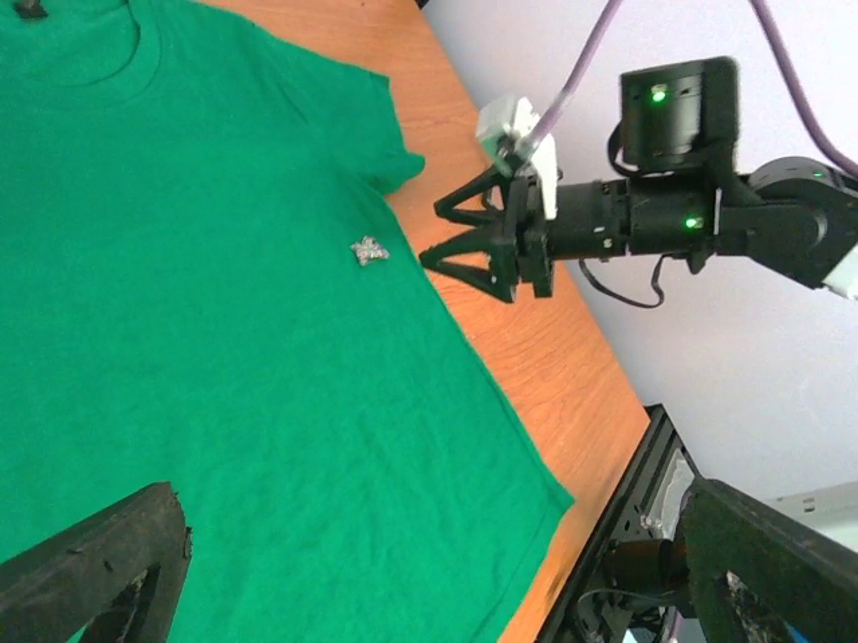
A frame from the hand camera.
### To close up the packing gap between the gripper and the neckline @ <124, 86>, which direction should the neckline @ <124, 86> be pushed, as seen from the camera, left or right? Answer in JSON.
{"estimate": "right"}

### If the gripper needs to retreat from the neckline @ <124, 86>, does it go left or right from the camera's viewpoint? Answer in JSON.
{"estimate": "right"}

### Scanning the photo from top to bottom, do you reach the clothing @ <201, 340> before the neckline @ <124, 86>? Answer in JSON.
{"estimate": "no"}

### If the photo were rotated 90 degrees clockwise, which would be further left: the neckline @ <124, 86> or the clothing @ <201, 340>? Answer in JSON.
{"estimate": "the clothing"}

